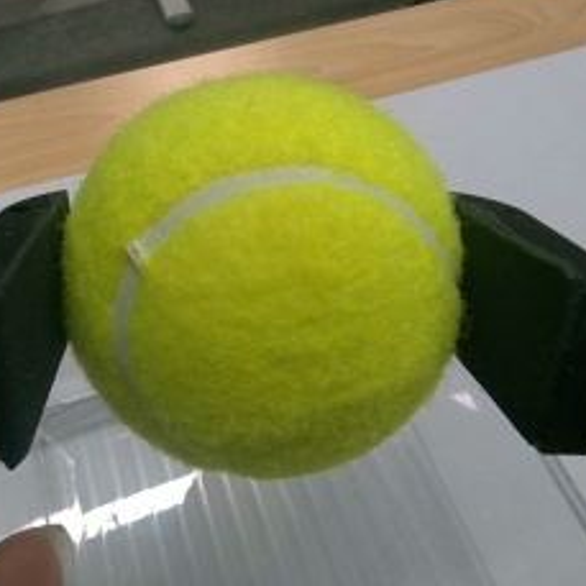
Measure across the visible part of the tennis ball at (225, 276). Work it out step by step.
Physical size ≈ 6.6 cm
Edges: (65, 276), (456, 276)
Size in the image = 456 − 65 = 391 px
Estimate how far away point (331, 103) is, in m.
0.09
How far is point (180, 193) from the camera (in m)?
0.08
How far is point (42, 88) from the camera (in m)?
1.32
